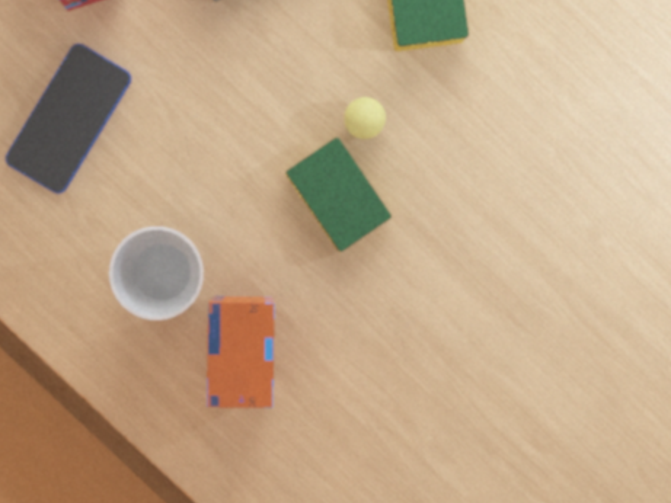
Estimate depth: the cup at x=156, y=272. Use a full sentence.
The cup at x=156, y=272 sits 4.6 ft from the camera.
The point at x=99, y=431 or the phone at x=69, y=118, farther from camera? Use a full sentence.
Given the point at x=99, y=431 and the phone at x=69, y=118, the farther one from the lens is the point at x=99, y=431.
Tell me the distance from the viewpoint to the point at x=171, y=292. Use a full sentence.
Along the camera's viewing axis, the point at x=171, y=292 is 4.6 ft out.
